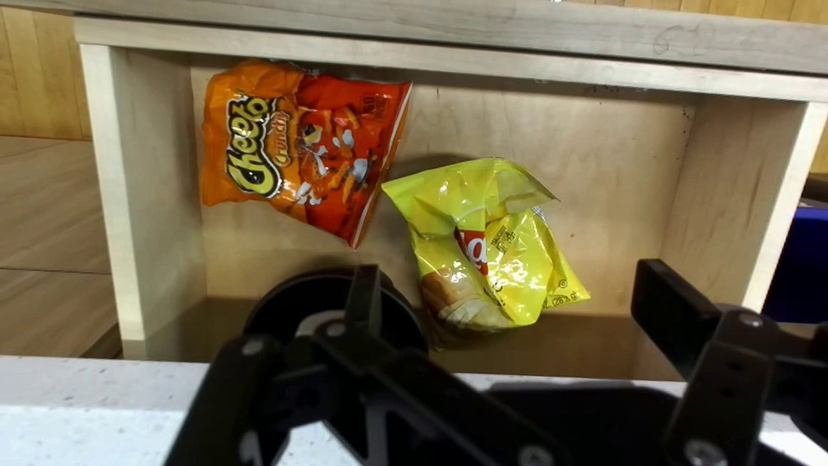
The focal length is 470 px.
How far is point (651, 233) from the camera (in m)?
0.38
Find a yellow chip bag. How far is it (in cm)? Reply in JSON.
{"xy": [495, 272], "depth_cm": 34.3}
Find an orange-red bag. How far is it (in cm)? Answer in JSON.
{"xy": [303, 130], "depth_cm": 28.3}
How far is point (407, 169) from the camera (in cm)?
33.6
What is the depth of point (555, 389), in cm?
9.7
